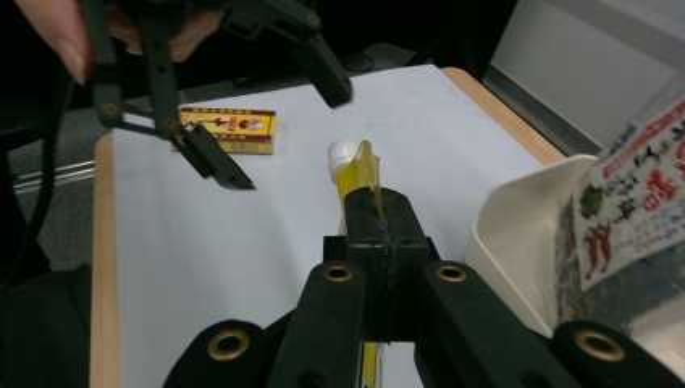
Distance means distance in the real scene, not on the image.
| straight-line distance pixel (x=538, y=325) to pixel (x=550, y=57) | 58.5 inches |
| which nearer pixel (x=493, y=105) or pixel (x=538, y=325) | pixel (x=538, y=325) |
| spatial distance pixel (x=432, y=185) to pixel (x=627, y=309) | 9.0 inches |
| range to pixel (x=380, y=134) | 18.6 inches |
| foreground pick, pixel (x=627, y=309) vs pixel (x=432, y=185) | pixel (x=627, y=309) |
| pixel (x=191, y=112) camera distance | 17.6 inches |
| measured depth of pixel (x=550, y=57) | 55.2 inches |
